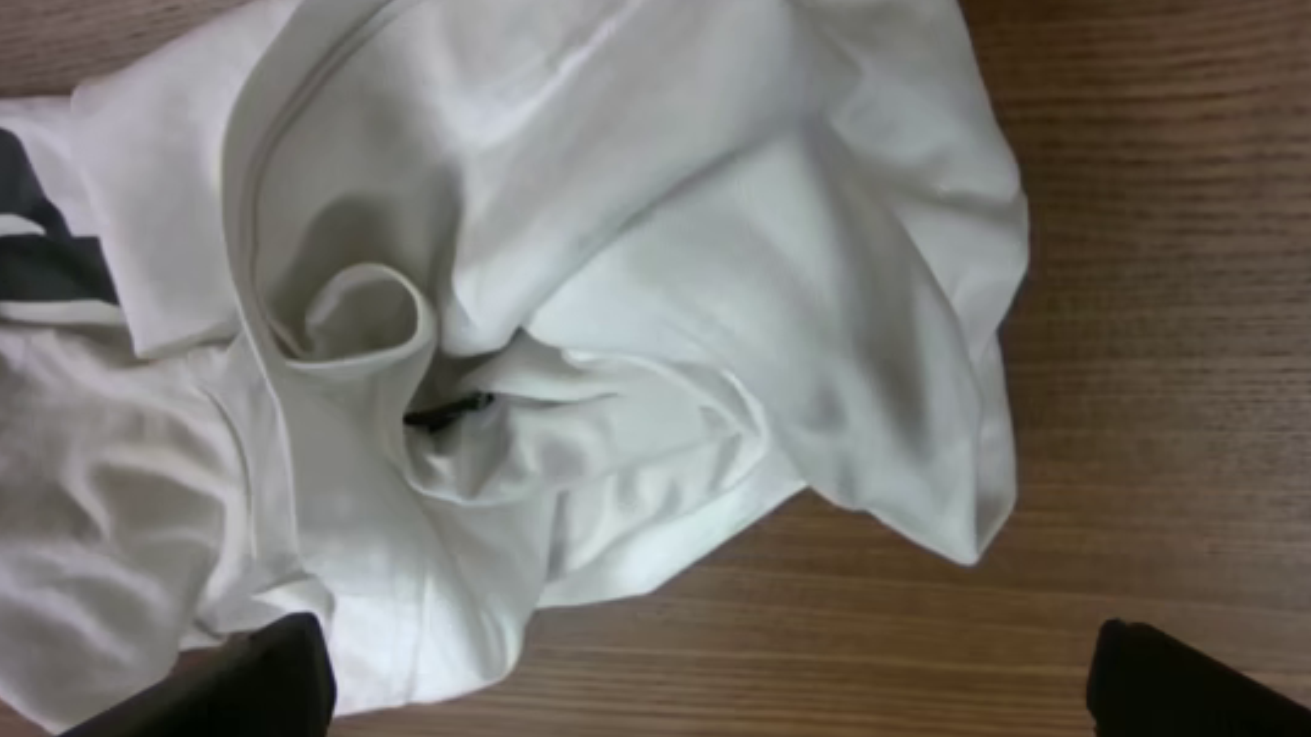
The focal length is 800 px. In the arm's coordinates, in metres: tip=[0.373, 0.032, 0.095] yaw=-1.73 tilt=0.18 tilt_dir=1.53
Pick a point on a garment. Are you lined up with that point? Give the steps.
Garment: pixel (445, 211)
Spot straight below the gripper: (809, 323)
Offset right in the image ~ -0.076 m
Offset up in the image ~ 0.029 m
Image right, in the arm's axes = (cos(yaw), sin(yaw)) = (cos(-1.73), sin(-1.73)) = (-0.159, -0.987)
Image up, in the arm's axes = (-sin(yaw), cos(yaw)) = (0.987, -0.159)
Move = offset right * image right + offset up * image up = -0.076 * (-0.159, -0.987) + 0.029 * (0.987, -0.159) = (0.041, 0.070) m
New position = tip + move = (0.373, 0.032) + (0.041, 0.070) = (0.414, 0.102) m
Distance to move = sqrt(0.041**2 + 0.070**2) = 0.081 m
Lined up (within 0.02 m)? 0.081 >= 0.02, so no
